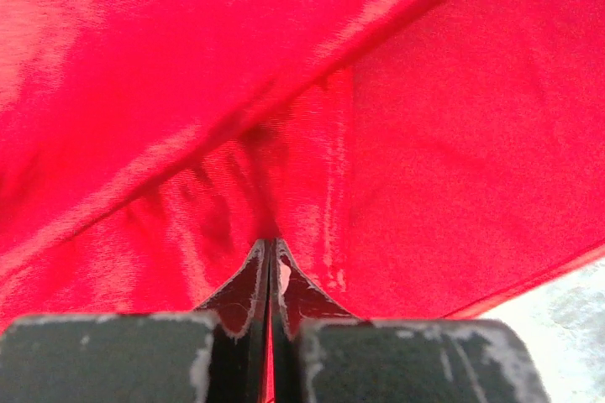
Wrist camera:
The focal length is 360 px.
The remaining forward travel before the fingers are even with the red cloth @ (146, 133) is 2.3 cm.
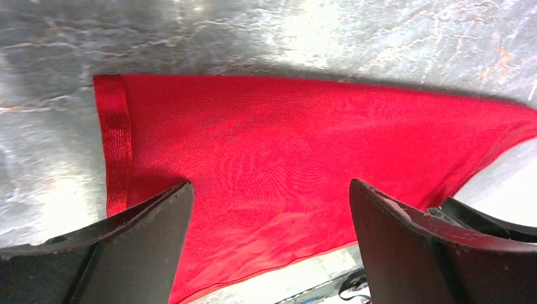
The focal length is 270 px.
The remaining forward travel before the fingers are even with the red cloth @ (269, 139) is 2.1 cm.
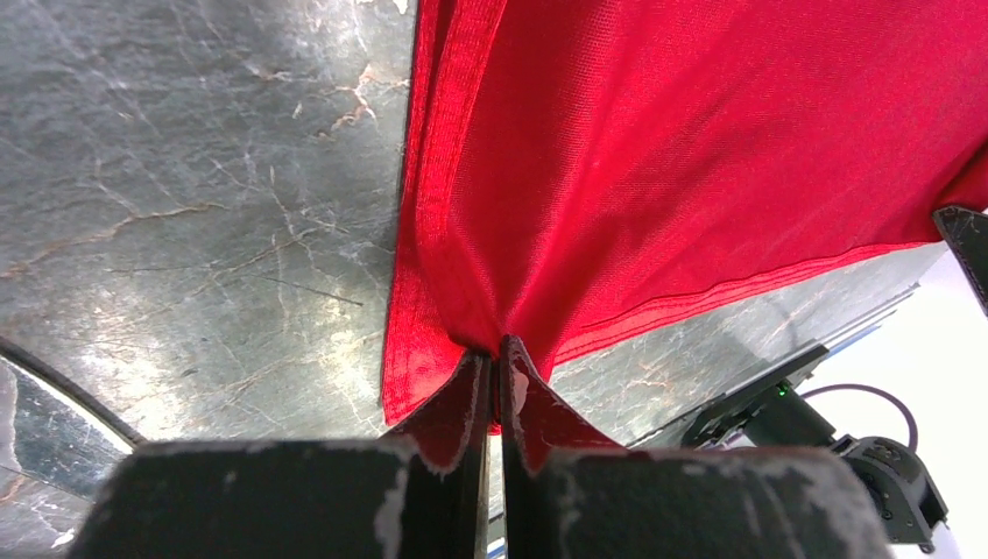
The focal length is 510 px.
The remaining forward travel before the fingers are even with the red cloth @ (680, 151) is 5.2 cm.
